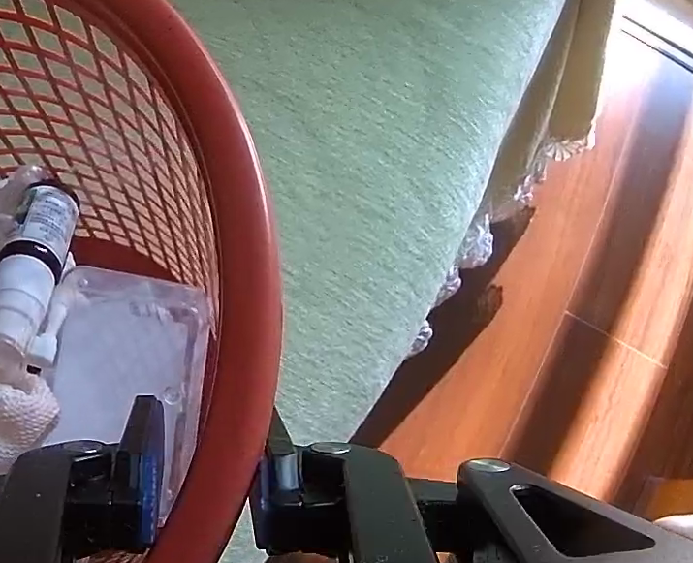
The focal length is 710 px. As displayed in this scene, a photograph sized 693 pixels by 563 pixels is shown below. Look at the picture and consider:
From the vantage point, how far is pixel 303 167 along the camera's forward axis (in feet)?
1.11

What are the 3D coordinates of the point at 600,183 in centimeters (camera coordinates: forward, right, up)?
(77.4, 28.6, 10.4)

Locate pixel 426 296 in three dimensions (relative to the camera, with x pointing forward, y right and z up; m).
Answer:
(0.366, 0.041, -0.007)

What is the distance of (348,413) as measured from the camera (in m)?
0.34

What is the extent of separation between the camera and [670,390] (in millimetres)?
735

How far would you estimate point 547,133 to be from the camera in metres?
0.58

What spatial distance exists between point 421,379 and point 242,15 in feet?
1.49

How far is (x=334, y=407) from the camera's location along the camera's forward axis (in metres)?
0.34

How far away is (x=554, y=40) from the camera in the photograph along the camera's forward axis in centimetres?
45.2

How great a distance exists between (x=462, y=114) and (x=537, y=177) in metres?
0.27

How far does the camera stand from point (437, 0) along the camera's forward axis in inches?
14.50

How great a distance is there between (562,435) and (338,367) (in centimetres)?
46.2

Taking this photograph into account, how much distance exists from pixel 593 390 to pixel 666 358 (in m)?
0.10

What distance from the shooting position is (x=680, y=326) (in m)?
0.75

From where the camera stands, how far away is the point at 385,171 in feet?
1.14

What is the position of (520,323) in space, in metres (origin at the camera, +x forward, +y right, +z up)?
(0.738, 0.181, -0.043)

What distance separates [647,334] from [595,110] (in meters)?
0.28

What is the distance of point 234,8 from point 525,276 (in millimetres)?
485
